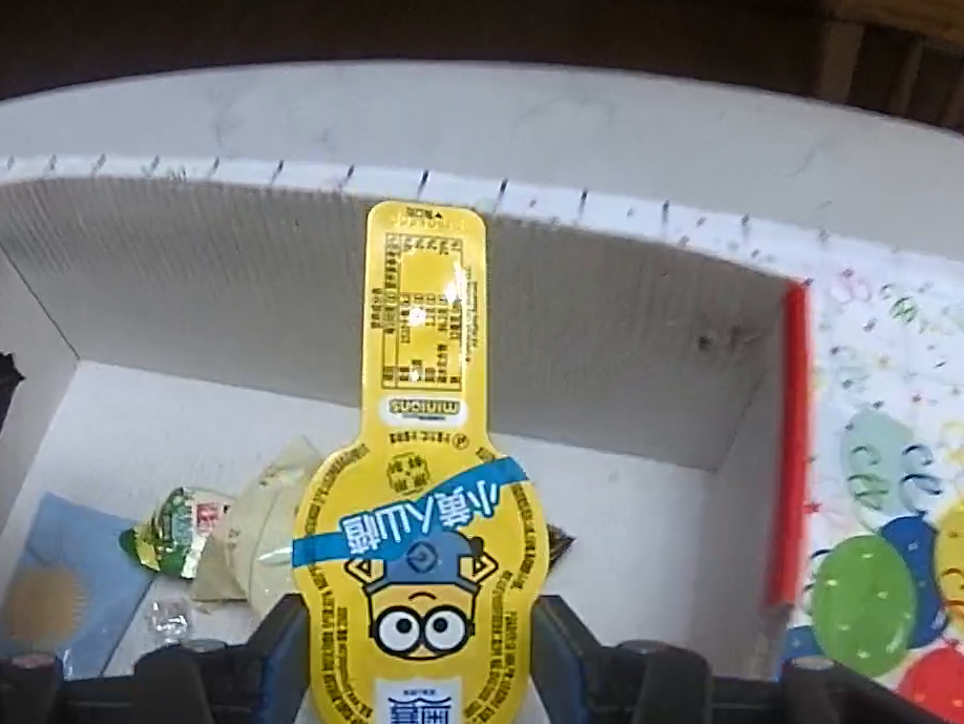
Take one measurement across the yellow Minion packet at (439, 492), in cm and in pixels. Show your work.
Actual size: about 4.2 cm
Endpoints: (318, 471), (540, 510)
Apparent size = sqrt((540 - 318)^2 + (510 - 471)^2) = 225 px
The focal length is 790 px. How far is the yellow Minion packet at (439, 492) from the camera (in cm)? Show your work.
Depth = focal length * actual size / apparent size = 790 * 4.2 / 225 = 14.7 cm
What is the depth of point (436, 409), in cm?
15.0
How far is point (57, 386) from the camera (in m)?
0.319
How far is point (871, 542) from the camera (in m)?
0.254
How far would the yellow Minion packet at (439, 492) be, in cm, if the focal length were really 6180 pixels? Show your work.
Depth = focal length * actual size / apparent size = 6180 * 4.2 / 225 = 115.4 cm
